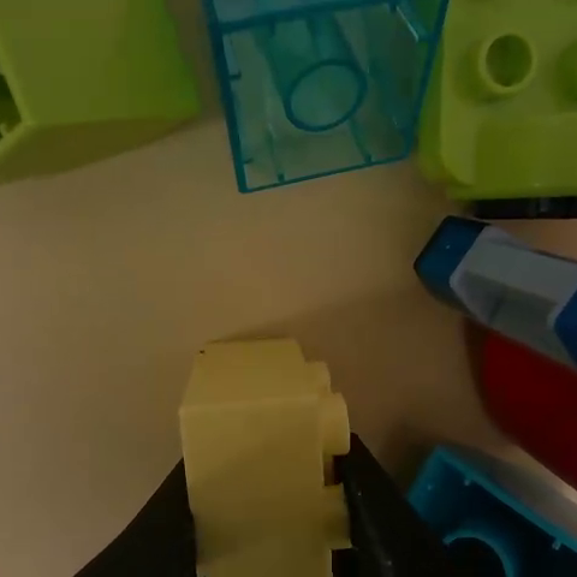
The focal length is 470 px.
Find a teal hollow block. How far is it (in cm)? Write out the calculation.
Position in the image: (338, 114)
Endpoints: (222, 96), (422, 96)
Apparent size = 422 - 222 = 200 px
Real size ~ 3.3 cm
Distance = focal length * real size / apparent size = 470 * 3.3 / 200 = 7.8 cm
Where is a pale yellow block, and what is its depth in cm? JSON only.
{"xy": [263, 420], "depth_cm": 6.5}
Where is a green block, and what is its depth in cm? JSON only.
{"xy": [30, 87], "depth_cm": 5.6}
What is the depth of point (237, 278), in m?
0.09
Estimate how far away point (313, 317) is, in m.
0.10
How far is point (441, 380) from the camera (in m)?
0.10
